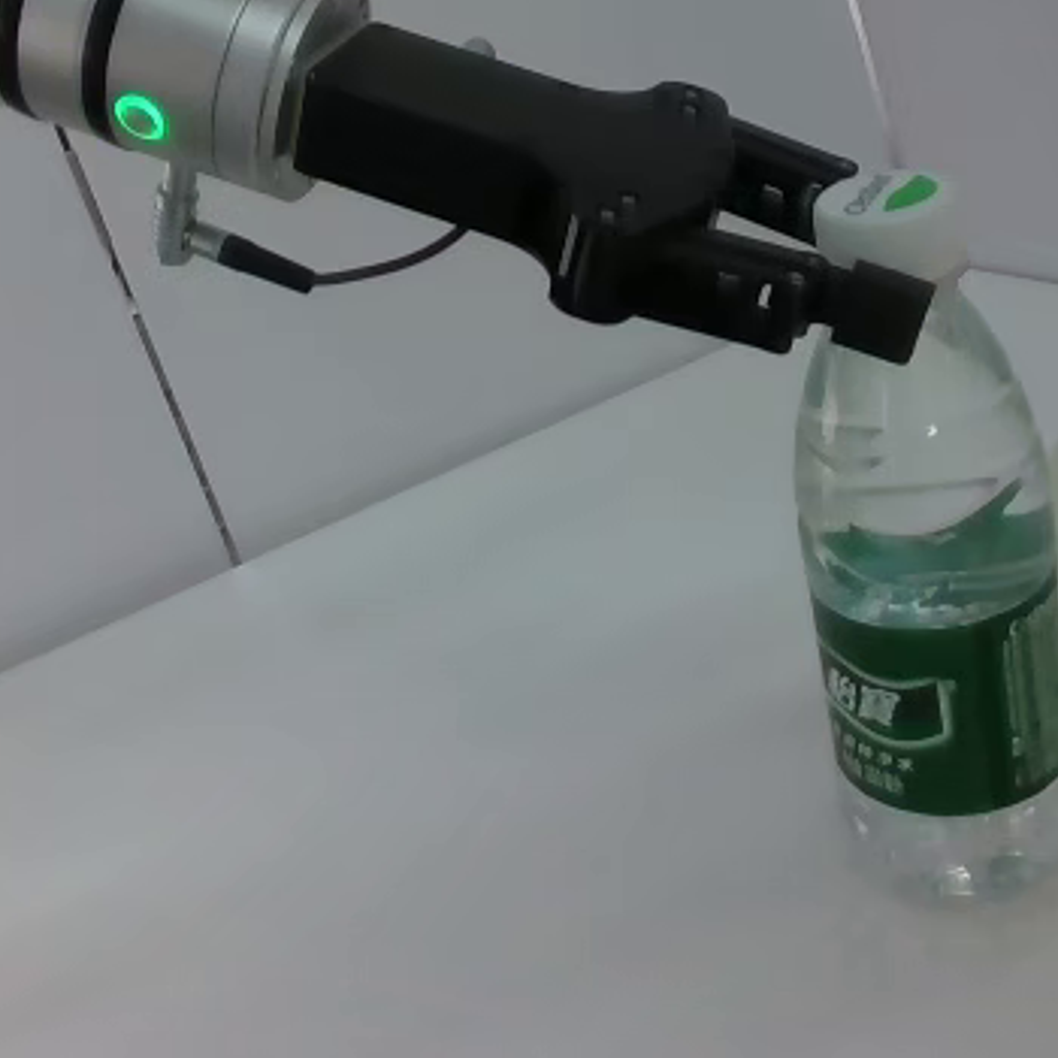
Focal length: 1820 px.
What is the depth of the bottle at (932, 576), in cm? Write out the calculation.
Actual size ≈ 19.0 cm
Opposite edges: (882, 173), (973, 899)
Size in the image = √((973 − 882)² + (899 − 173)²) = 732 px
Distance = focal length × actual size ÷ size in the image = 1820 × 19.0 ÷ 732 = 47.2 cm
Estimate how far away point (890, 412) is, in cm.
43.5
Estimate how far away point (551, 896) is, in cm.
53.1
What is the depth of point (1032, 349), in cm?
83.0
